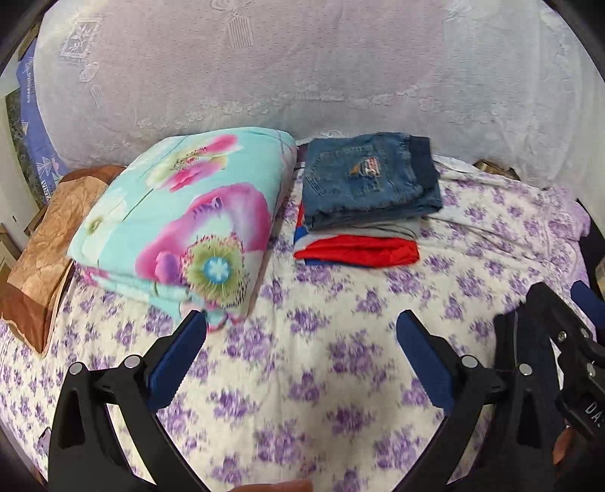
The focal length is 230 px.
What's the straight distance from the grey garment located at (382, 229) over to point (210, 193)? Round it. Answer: around 30 cm
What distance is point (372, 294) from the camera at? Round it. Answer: around 37 cm
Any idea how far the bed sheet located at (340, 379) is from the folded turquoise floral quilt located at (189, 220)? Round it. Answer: around 31 cm
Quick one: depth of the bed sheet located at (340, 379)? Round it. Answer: around 28 cm
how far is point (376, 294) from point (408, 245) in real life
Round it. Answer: around 12 cm
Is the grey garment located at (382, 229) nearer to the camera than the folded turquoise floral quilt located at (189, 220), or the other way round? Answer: the folded turquoise floral quilt
